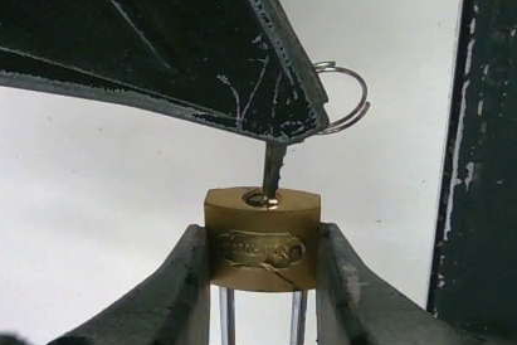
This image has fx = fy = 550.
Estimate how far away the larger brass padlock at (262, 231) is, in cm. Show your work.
True size ≈ 2.5 cm
Edge pixels: (262, 195), (262, 291)
Size in pixels = 291 - 195 = 96 px
Distance from the camera = focal length · true size / size in pixels = 550 · 2.5 / 96 = 14.3 cm
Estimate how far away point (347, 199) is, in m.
0.33
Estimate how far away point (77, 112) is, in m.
0.39
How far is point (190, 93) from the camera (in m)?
0.11
